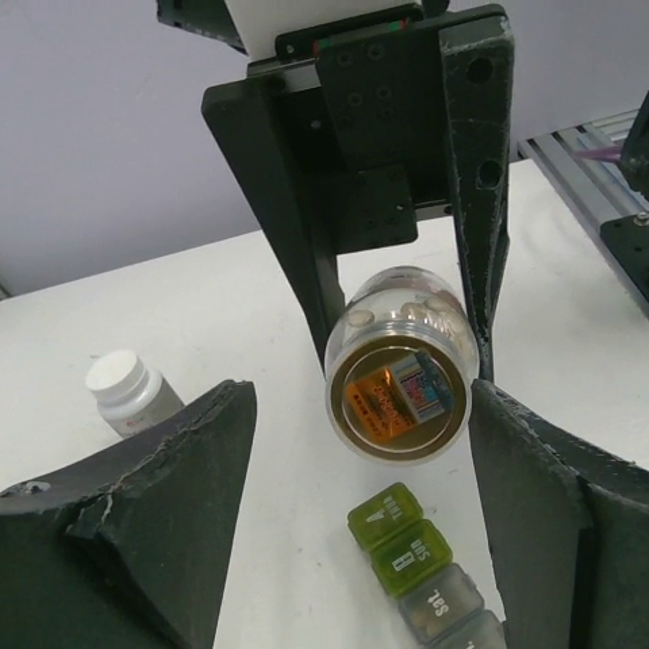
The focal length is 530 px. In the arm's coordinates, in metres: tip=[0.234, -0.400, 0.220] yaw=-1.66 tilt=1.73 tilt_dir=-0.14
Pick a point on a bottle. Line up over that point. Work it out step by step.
Bottle: at (134, 395)
Going straight down, the gripper lands at: (359, 394)
Error right in the picture ≈ -0.199 m
Error up in the picture ≈ 0.147 m
Picture right, in the arm's axes = (cos(yaw), sin(yaw)) = (cos(-1.66), sin(-1.66)) = (-0.089, -0.996)
Picture up, in the arm's axes = (-sin(yaw), cos(yaw)) = (0.996, -0.089)
Move = error right × picture right + error up × picture up = -0.199 × (-0.089, -0.996) + 0.147 × (0.996, -0.089) = (0.164, 0.185) m
New position = tip + move = (0.234, -0.400) + (0.164, 0.185) = (0.398, -0.215) m
Length of the move = √(0.164² + 0.185²) = 0.247 m
Lined up before moving (within 0.02 m)? 0.247 ≥ 0.02, so no
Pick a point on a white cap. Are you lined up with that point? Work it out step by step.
White cap: at (116, 372)
Going straight down, the gripper lands at: (359, 394)
Error right in the picture ≈ -0.206 m
Error up in the picture ≈ 0.156 m
Picture right, in the arm's axes = (cos(yaw), sin(yaw)) = (cos(-1.66), sin(-1.66)) = (-0.089, -0.996)
Picture up, in the arm's axes = (-sin(yaw), cos(yaw)) = (0.996, -0.089)
Move = error right × picture right + error up × picture up = -0.206 × (-0.089, -0.996) + 0.156 × (0.996, -0.089) = (0.174, 0.191) m
New position = tip + move = (0.234, -0.400) + (0.174, 0.191) = (0.408, -0.209) m
Length of the move = √(0.174² + 0.191²) = 0.258 m
Lined up (within 0.02 m)? 0.258 ≥ 0.02, so no
